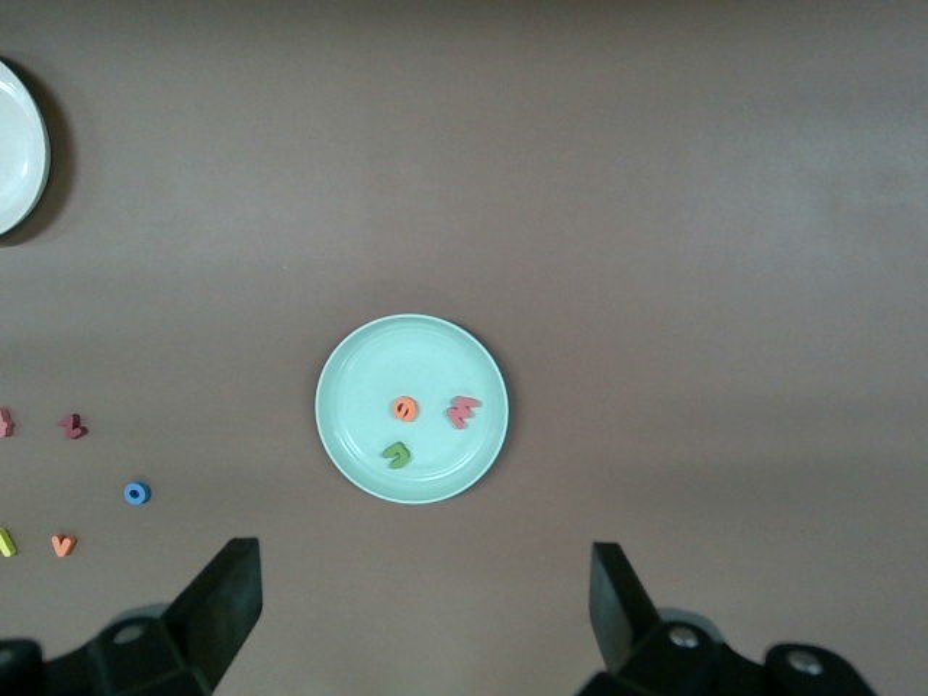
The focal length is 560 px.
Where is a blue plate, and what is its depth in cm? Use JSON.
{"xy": [424, 358], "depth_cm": 58.1}
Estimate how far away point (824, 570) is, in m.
0.583
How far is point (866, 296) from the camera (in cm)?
54.7
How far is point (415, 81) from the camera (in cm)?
55.4
